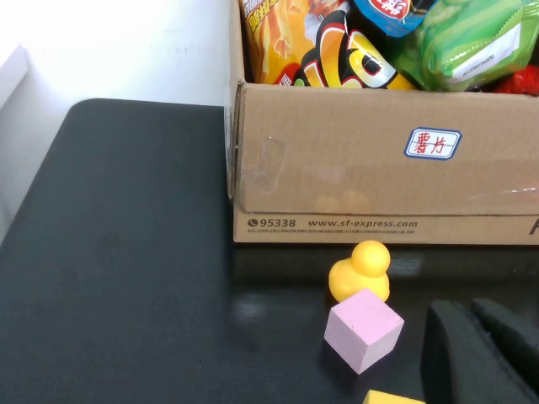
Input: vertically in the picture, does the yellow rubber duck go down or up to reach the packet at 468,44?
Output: up
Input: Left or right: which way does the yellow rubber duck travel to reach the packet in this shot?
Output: right
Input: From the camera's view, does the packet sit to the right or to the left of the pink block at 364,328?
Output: right
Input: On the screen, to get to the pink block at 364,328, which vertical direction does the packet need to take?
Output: down
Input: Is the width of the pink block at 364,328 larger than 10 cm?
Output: No
